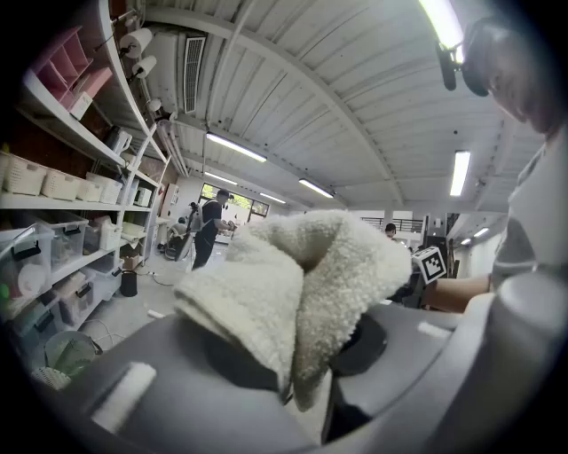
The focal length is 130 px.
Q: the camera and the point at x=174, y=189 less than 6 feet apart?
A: Nope.
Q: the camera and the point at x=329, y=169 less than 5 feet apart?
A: Nope.
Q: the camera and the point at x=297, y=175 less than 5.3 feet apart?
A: Nope.
